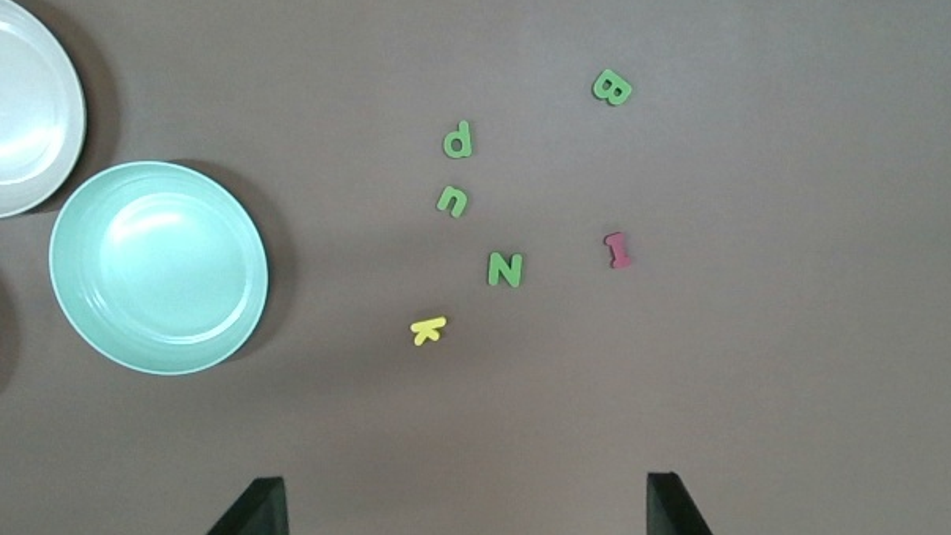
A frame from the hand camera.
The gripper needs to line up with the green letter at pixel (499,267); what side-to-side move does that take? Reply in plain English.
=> Maybe 0.6 centimeters right.
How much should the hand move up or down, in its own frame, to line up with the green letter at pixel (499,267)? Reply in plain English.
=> 0.6 centimeters up in the wrist view.
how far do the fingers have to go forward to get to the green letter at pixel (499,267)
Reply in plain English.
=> Close to 41.5 centimeters.
